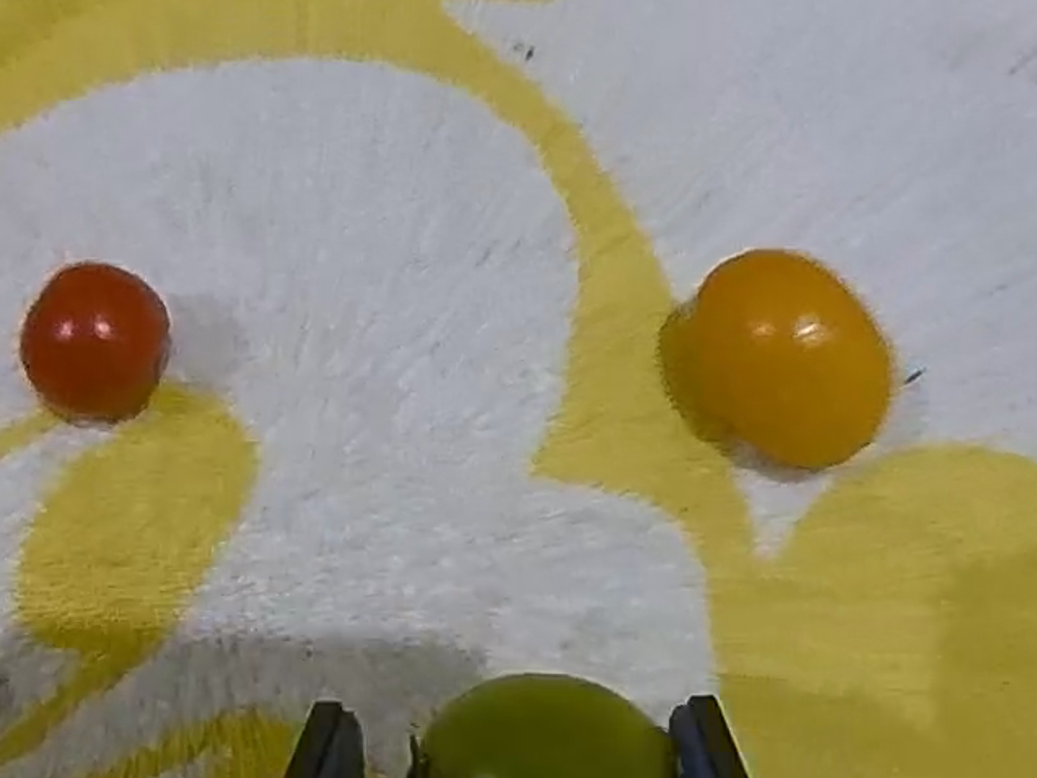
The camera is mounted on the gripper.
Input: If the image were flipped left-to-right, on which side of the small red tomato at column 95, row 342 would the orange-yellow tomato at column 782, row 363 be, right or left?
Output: Left.
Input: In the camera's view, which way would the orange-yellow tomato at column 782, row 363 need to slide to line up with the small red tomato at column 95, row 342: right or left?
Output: Left.
